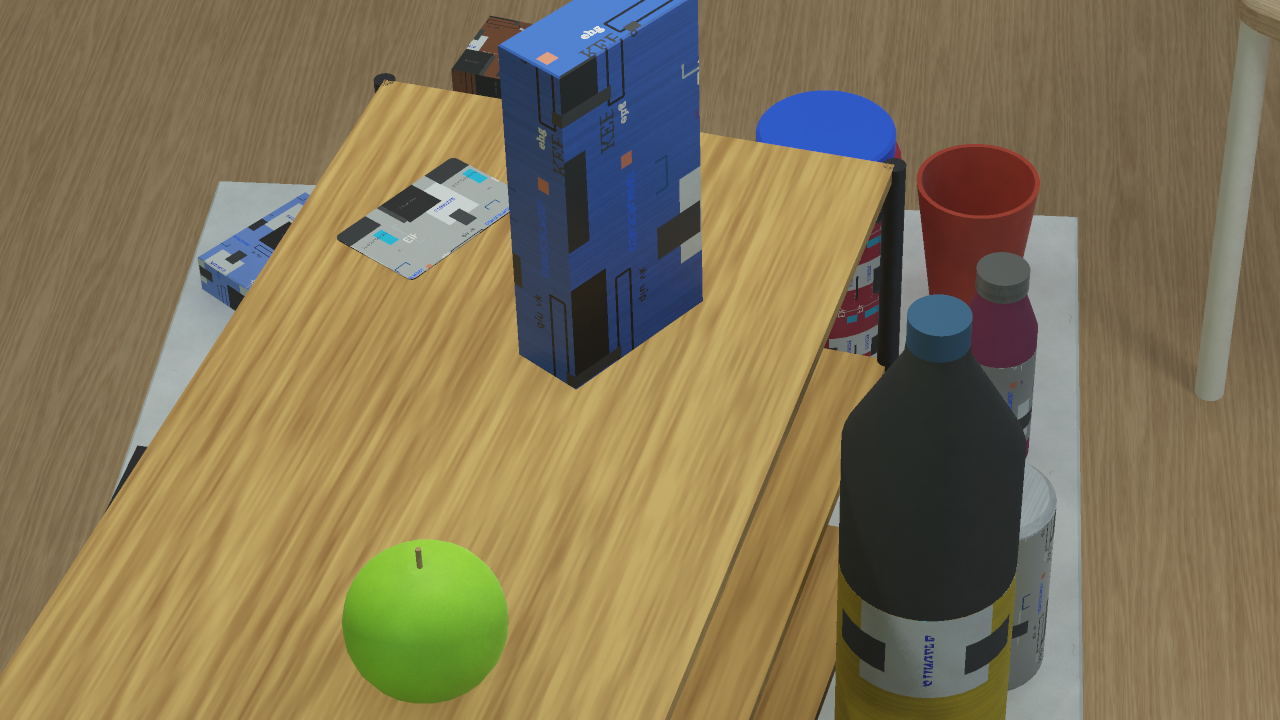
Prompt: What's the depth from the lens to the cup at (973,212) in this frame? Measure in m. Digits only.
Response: 1.87

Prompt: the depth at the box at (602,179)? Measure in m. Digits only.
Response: 1.35

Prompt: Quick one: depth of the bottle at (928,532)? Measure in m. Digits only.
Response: 1.42

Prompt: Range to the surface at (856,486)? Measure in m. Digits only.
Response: 1.43

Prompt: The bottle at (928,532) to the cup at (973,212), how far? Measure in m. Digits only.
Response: 0.49

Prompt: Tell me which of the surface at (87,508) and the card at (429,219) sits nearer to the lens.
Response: card at (429,219)

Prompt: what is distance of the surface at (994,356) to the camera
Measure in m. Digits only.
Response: 1.70

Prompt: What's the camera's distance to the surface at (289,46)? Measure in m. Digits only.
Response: 3.39

